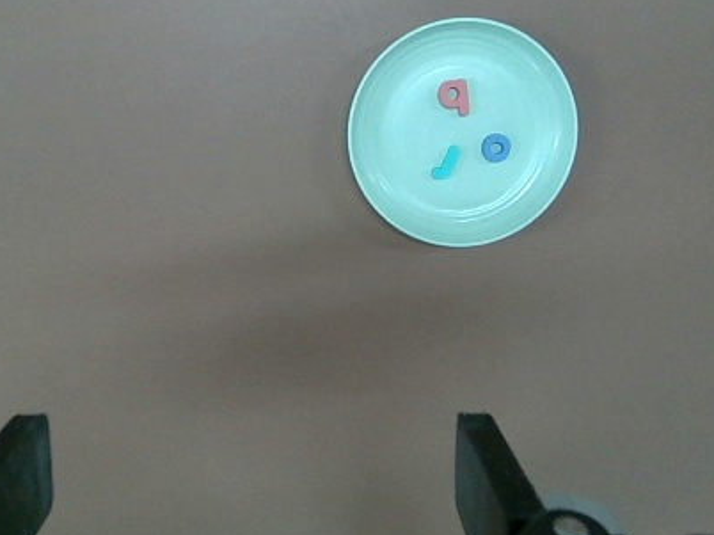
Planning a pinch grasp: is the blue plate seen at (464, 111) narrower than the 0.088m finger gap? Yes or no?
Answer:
no
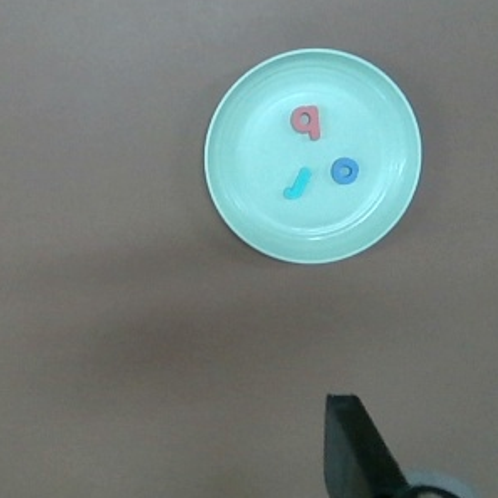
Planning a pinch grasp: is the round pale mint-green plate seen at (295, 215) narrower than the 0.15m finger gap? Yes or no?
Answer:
no
